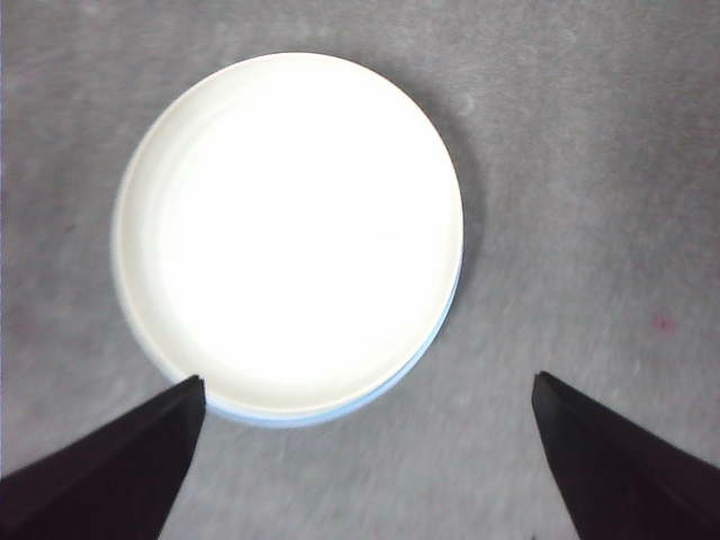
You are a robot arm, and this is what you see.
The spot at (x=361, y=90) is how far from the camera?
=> 31.6 cm.
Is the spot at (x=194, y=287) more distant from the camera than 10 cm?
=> Yes.
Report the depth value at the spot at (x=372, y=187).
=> 31.9 cm.
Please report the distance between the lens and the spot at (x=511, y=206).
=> 30.2 cm.
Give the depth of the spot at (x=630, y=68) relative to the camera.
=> 30.3 cm.
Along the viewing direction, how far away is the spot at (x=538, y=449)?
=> 27.6 cm.
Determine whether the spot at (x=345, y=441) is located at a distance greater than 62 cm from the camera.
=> No.
